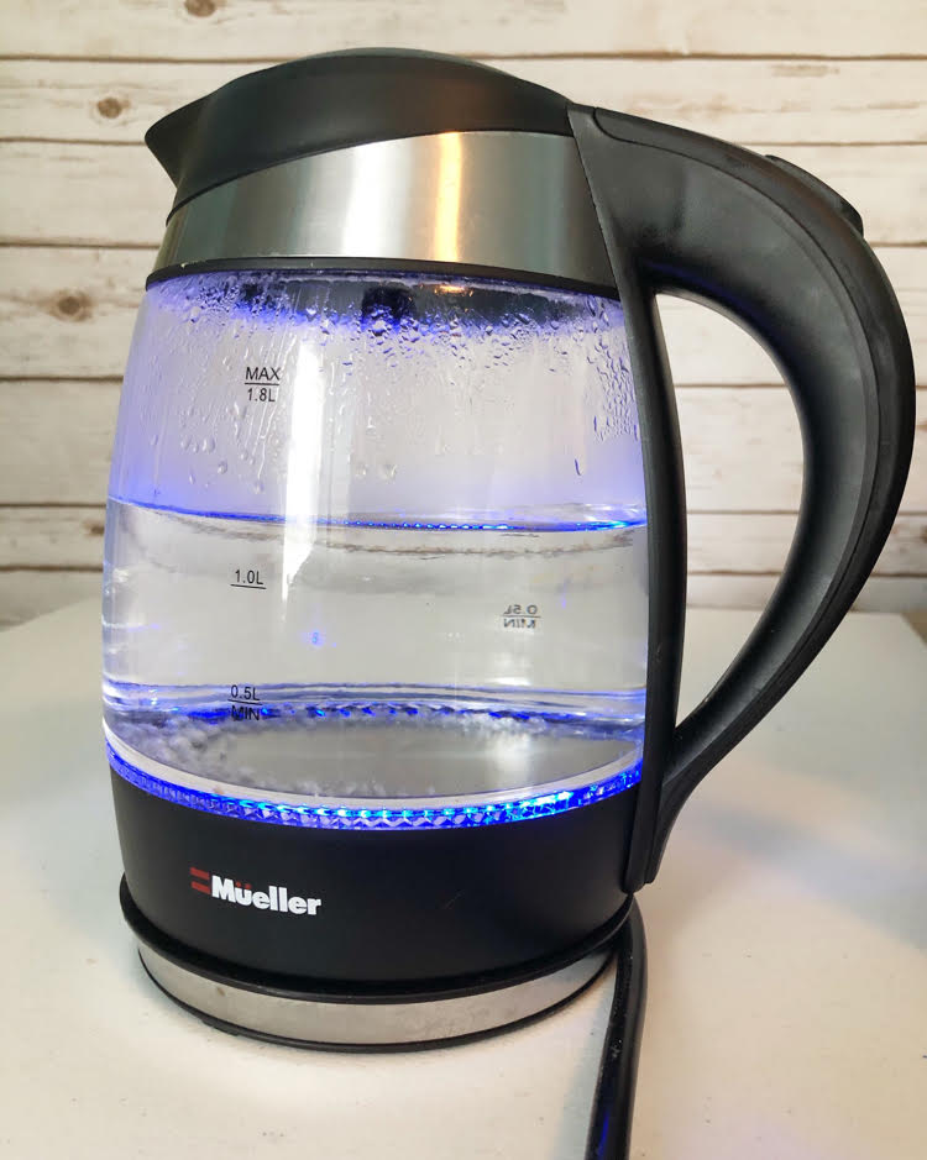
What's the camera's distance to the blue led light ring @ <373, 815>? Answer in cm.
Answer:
42.1 cm
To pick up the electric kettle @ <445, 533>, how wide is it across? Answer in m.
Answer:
0.195 m
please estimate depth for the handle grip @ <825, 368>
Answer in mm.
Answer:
422 mm
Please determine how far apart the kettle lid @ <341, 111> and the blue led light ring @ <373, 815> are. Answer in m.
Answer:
0.180 m
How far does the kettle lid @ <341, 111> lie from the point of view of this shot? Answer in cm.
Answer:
41.2 cm
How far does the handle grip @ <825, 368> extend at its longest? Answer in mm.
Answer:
190 mm
